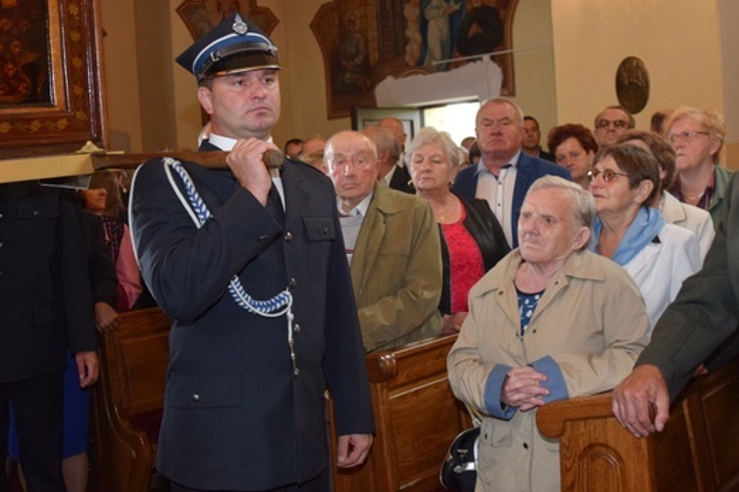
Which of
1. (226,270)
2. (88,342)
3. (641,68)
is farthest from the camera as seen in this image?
(641,68)

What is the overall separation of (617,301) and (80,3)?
1.75 m

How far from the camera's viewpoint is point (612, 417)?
228 cm

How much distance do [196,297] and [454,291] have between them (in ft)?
7.25

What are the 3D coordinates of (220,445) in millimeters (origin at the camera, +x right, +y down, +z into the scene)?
(-361, 485, 2150)

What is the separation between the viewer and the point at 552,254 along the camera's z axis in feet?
9.08

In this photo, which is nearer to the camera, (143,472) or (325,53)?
(143,472)

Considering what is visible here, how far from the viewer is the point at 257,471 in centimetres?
215

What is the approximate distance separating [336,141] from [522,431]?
5.42 ft

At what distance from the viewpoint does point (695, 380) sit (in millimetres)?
2589

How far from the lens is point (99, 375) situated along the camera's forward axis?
14.2 feet

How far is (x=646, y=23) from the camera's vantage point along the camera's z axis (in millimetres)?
7606

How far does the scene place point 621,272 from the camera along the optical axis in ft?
9.09

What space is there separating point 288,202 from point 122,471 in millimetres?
2494

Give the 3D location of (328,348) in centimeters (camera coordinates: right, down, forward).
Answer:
(-12, 29, 249)

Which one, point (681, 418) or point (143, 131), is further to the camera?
point (143, 131)

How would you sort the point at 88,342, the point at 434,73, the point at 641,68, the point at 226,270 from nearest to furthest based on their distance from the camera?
1. the point at 226,270
2. the point at 88,342
3. the point at 641,68
4. the point at 434,73

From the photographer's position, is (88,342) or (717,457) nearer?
(717,457)

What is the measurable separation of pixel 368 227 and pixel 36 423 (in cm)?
160

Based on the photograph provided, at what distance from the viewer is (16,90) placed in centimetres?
188

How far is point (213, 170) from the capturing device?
2.29m

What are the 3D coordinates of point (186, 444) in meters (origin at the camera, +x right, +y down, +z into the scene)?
(-0.45, 0.49, 2.18)

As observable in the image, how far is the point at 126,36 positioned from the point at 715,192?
442 inches
